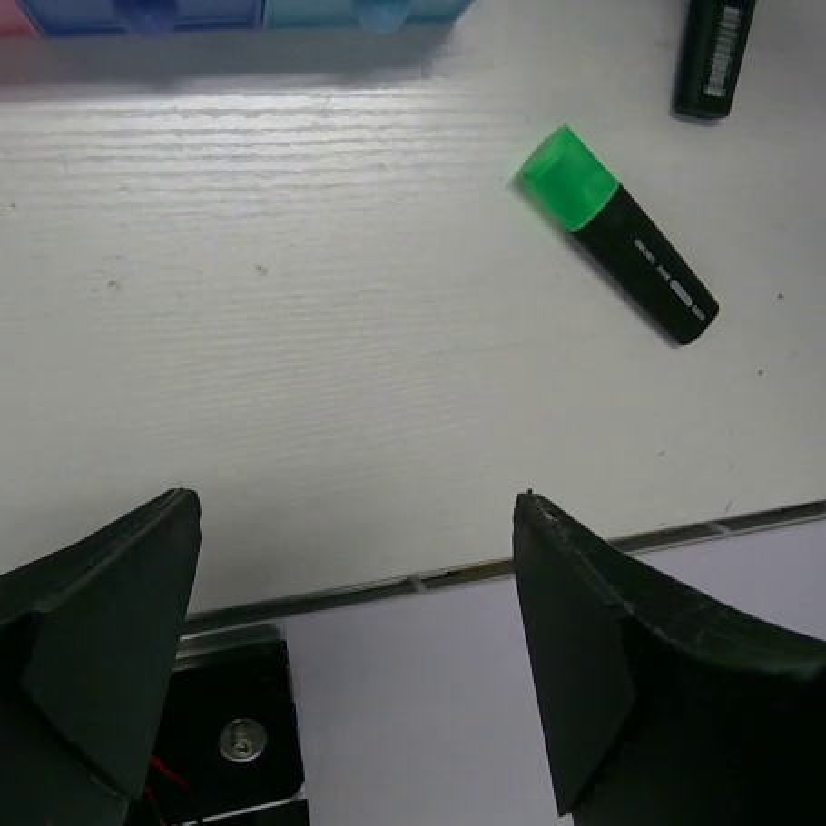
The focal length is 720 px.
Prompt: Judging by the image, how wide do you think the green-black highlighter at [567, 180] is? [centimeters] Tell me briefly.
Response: A gripper closing on the green-black highlighter at [567, 180] needs an opening of about 2.5 cm.

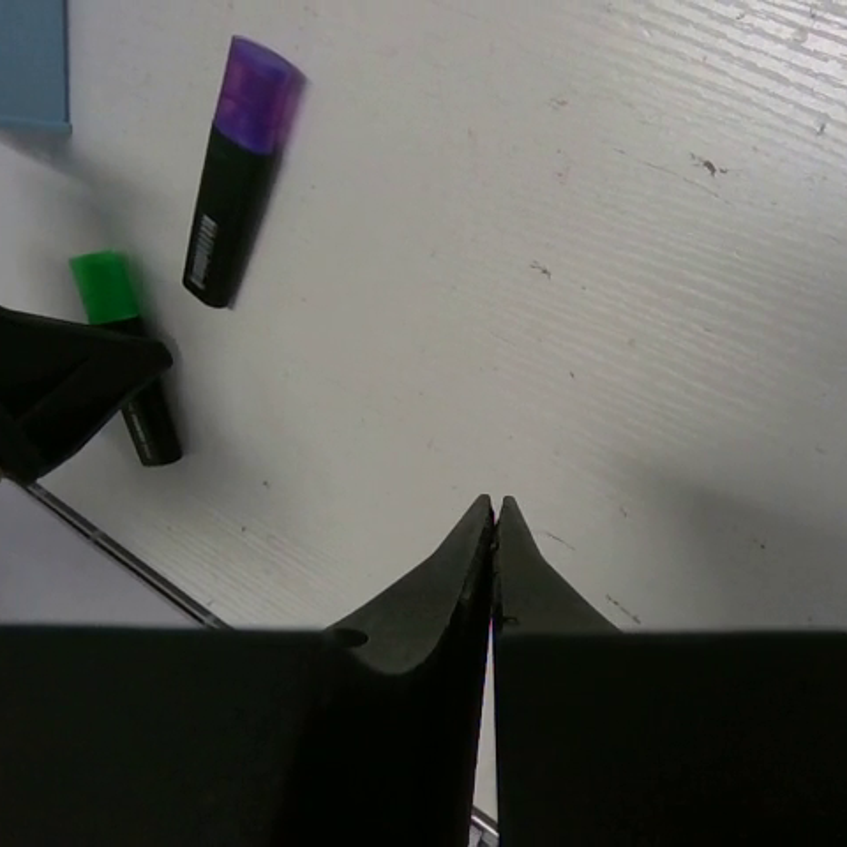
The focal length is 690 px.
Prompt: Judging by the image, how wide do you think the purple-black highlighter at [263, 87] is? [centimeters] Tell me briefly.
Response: A gripper closing on the purple-black highlighter at [263, 87] needs an opening of about 2.5 cm.

